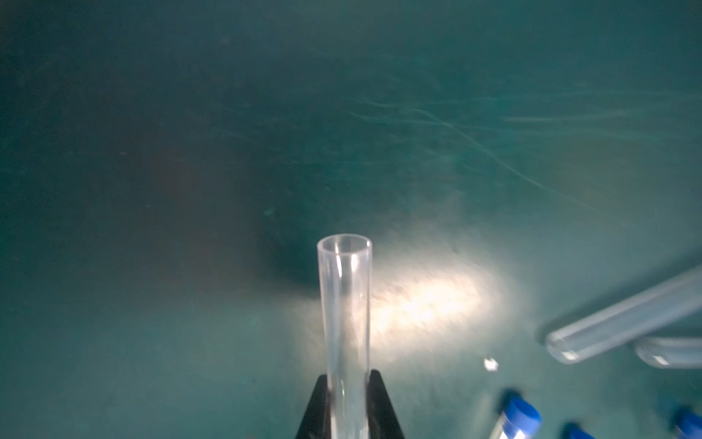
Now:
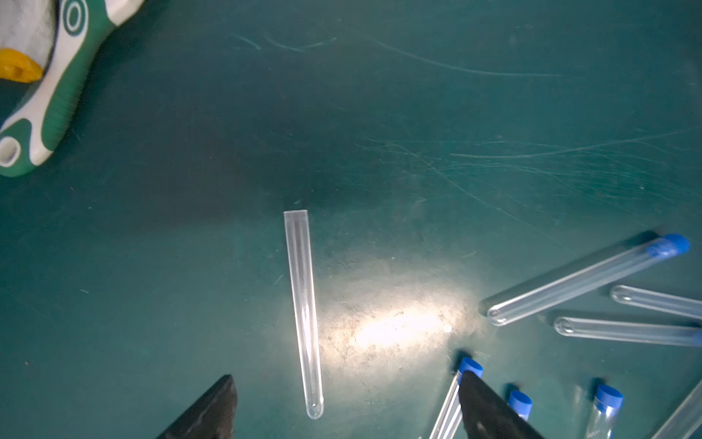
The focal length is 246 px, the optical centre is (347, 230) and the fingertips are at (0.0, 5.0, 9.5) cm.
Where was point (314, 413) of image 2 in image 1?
out of view
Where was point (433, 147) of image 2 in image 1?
[476, 110]
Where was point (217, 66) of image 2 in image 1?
out of view
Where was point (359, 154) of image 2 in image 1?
[359, 130]
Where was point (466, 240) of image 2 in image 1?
[520, 246]
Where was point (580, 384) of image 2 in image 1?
[660, 415]
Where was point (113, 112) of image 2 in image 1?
out of view
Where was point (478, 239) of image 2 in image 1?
[536, 243]
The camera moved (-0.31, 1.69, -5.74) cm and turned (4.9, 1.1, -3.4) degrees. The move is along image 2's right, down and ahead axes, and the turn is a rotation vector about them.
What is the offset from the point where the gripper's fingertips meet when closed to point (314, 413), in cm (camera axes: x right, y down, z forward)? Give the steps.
Match in image 1: out of view, so can't triangulate
Estimated depth ≈ 19.9 cm
Right of the camera ≈ -2.7 cm
Down from the camera ≈ 13.8 cm
Offset = (right, down, depth) - fingertips = (-2.7, 13.8, 19.9) - (0.0, 5.0, 9.5) = (-2.7, 8.8, 10.4) cm
Would closing now pinch that exact spot? no
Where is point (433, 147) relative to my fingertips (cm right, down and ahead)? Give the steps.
Match in image 1: (476, 110)
Lens distortion: small
Corrected for the turn = (476, 110) rotated by (-4.9, -1.1, 3.4) degrees = (472, 143)
Parallax in x = 472 - 433 = 39 px
Pixels from centre = 472 - 347 = 125 px
Depth = (focal length · move right - pixels from centre · move ahead) / parallax = (246 · (-0.31) - 125 · (-5.74)) / 39 = (-76.26 - (-717.5)) / 39 = 641.24 / 39 = 16.4 cm
Right of the camera ≈ 5.8 cm
Down from the camera ≈ -5.2 cm
Offset = (right, down, depth) - fingertips = (5.8, -5.2, 16.4) - (0.0, 5.0, 9.5) = (5.8, -10.2, 6.9) cm
Would closing now pinch that exact spot? no
